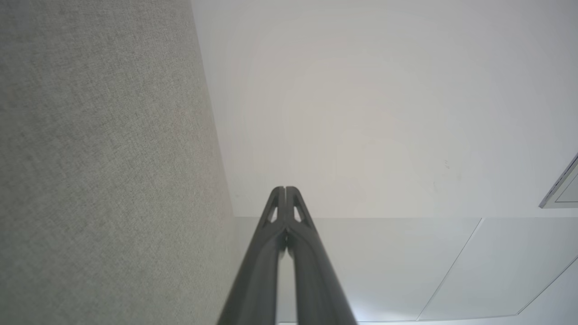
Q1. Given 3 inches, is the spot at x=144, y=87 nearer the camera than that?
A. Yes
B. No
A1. B

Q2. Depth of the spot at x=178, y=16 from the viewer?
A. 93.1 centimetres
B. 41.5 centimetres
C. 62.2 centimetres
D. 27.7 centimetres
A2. D

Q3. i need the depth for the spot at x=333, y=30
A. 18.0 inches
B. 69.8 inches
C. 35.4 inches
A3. A

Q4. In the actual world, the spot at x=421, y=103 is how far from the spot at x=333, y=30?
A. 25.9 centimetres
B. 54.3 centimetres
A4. A

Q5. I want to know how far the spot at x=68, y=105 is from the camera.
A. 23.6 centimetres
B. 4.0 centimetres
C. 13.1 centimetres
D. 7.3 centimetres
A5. C

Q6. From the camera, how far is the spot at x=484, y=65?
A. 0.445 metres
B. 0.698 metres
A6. A

